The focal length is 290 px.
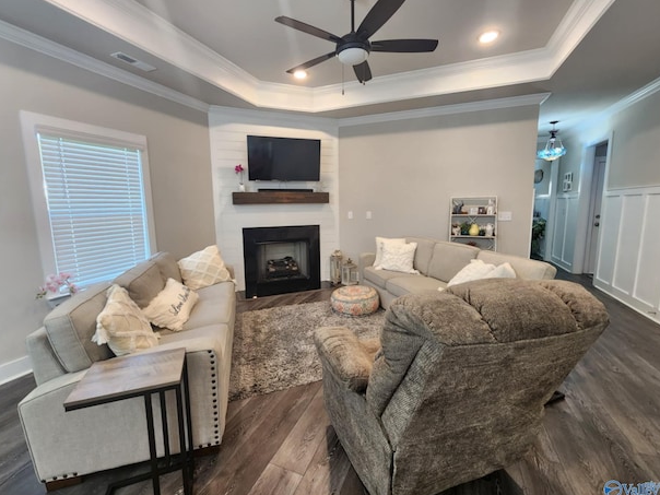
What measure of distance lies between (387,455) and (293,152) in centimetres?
399

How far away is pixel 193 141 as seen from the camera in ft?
12.4

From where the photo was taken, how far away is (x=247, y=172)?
4.25m

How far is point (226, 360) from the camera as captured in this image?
196 centimetres

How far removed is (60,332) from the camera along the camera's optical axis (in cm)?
133

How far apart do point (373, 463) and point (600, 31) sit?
3490 mm

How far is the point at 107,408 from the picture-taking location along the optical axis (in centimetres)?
136

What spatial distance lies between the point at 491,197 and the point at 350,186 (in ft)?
6.88

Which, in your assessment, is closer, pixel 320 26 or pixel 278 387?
pixel 278 387

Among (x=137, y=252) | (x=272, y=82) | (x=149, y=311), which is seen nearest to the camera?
(x=149, y=311)

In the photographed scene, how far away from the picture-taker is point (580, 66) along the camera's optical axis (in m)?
2.94

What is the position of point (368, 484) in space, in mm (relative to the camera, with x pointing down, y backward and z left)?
(1043, -1285, -168)

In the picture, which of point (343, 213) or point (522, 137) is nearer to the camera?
point (522, 137)

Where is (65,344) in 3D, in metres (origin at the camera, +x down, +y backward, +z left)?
(0.47, -1.35, 1.28)

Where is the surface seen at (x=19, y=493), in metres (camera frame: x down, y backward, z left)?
(1.20, -1.38, 1.53)

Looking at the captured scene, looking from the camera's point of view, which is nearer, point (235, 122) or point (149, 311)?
point (149, 311)

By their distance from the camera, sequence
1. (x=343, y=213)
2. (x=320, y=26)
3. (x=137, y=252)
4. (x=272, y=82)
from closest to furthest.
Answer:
(x=320, y=26) → (x=137, y=252) → (x=272, y=82) → (x=343, y=213)

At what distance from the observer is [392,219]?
15.3 ft

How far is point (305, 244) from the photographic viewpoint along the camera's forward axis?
4.88 m

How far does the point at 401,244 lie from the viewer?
13.0ft

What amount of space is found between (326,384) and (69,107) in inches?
126

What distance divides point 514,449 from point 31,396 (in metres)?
2.21

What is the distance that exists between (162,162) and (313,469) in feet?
11.4
